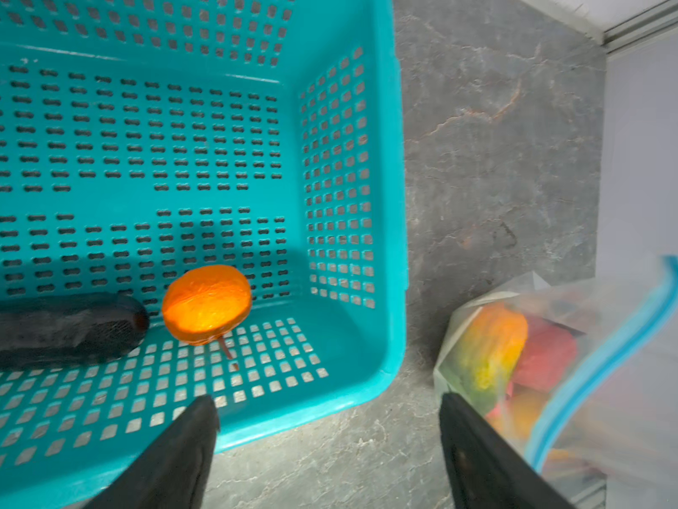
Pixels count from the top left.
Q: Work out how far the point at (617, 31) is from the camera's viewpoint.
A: 50.7 centimetres.
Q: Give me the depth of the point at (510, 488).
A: 6.3 centimetres.
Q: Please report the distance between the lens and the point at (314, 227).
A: 24.8 centimetres.
